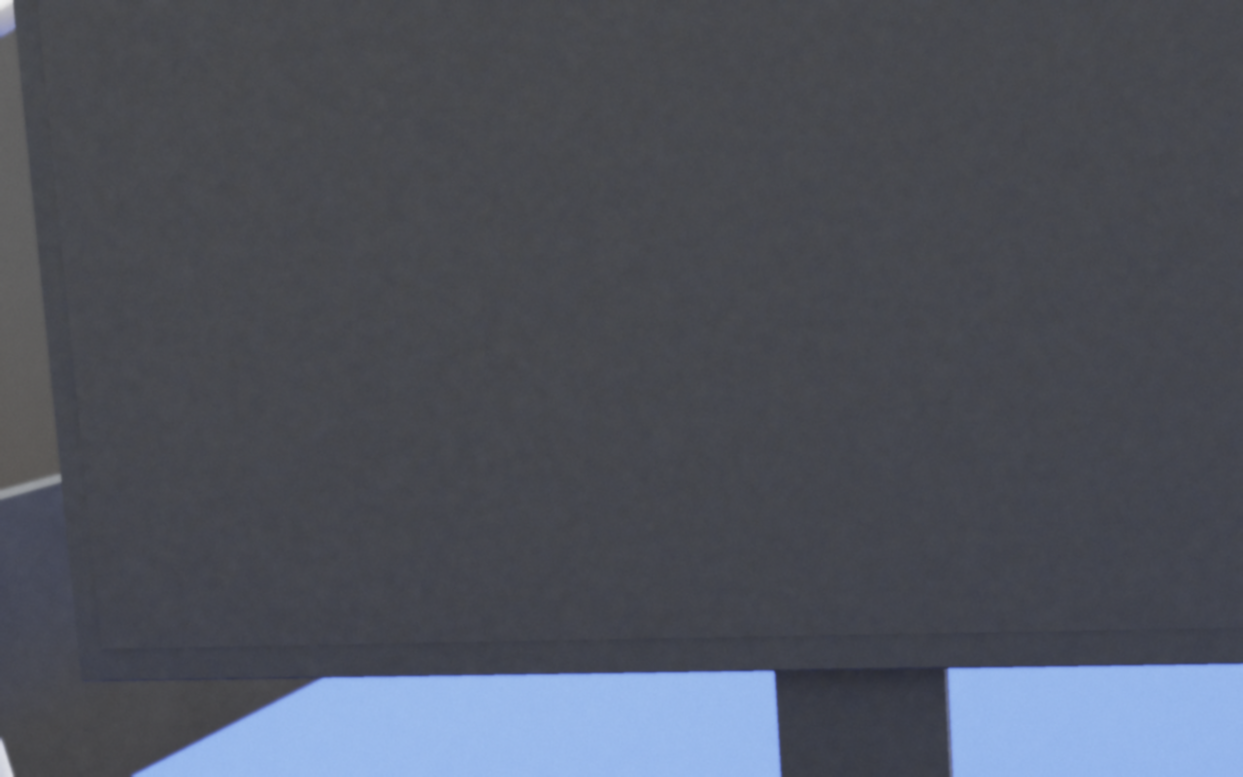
Given the spot at 744,718 and the spot at 819,753, the farther one from the lens is the spot at 744,718.
Along the camera's viewing axis, the spot at 2,356 is 3.505 meters out.
Subtracting the depth of the spot at 686,410 from that of the spot at 62,722 gives 0.496 meters.
The actual distance between the spot at 744,718 and the spot at 686,410 is close to 0.444 meters.
The Euclidean distance from the spot at 2,356 to the spot at 821,648 measures 3.051 meters.
The distance between the camera and the spot at 253,487 comes out to 0.695 meters.
